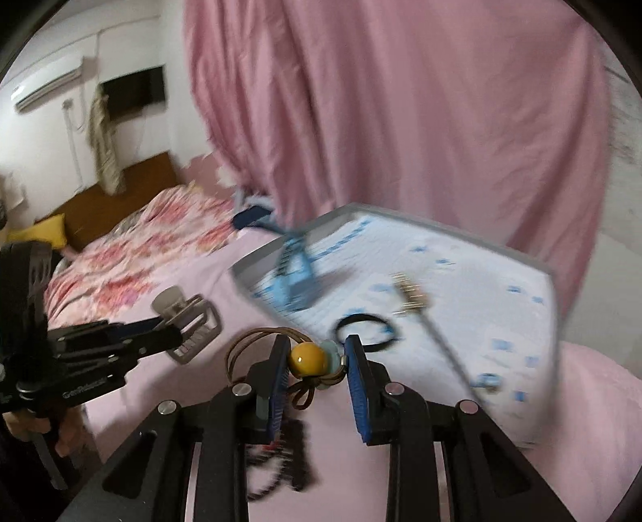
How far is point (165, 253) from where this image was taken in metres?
1.05

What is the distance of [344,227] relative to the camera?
1.359 feet

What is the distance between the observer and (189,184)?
6.950ft

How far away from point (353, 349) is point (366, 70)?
0.85 metres

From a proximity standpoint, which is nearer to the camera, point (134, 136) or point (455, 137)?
point (455, 137)

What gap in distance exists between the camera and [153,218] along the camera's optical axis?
1581 millimetres

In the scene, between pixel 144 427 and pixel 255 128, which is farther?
pixel 255 128

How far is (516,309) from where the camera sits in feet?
0.71

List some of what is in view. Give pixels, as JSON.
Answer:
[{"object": "brown cord hair tie", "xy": [256, 345]}]

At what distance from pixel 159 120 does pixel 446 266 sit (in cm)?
269.2

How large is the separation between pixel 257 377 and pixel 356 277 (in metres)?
0.22

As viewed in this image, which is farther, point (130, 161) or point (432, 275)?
point (130, 161)

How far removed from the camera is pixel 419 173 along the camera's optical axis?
708 millimetres

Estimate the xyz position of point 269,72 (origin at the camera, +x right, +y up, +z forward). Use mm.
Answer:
(-170, 657, 667)

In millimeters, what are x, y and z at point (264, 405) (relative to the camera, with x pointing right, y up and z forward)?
(-19, -48, 71)

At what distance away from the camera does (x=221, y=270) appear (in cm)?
35.2

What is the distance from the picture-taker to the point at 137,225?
5.106ft

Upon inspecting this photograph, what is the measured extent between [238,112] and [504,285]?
1205mm
